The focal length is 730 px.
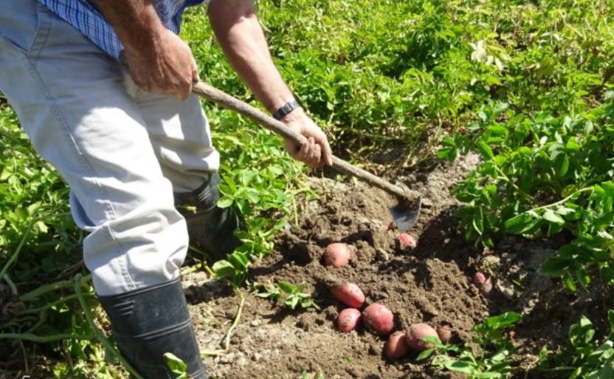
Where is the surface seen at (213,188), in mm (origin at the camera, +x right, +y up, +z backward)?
(-389, 3, -3037)

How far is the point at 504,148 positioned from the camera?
285 centimetres

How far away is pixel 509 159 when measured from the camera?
269 centimetres

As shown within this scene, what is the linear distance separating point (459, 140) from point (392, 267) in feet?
1.86

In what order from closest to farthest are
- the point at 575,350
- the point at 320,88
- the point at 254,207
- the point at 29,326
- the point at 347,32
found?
the point at 575,350 → the point at 29,326 → the point at 254,207 → the point at 320,88 → the point at 347,32

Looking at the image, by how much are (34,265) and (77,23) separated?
1179 millimetres

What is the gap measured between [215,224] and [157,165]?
30.5 inches

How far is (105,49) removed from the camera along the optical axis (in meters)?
2.31

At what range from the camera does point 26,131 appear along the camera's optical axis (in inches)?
92.2

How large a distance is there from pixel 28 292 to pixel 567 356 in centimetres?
191

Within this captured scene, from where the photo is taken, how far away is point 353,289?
109 inches

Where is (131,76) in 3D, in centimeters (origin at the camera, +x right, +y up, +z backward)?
(-56, 36, -234)

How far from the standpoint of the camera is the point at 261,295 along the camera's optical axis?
2.89m

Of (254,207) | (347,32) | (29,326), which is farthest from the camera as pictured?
(347,32)

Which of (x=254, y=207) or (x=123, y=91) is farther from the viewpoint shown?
(x=254, y=207)

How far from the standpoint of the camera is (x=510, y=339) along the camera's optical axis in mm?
2531

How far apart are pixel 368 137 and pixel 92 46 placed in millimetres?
1839

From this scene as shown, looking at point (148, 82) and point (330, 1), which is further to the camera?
point (330, 1)

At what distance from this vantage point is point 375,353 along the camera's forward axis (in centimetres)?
262

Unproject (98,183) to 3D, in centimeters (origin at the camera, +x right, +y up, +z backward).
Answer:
(-62, 2, -218)

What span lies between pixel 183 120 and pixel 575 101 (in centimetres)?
171

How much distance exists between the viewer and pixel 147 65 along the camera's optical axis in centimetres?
227
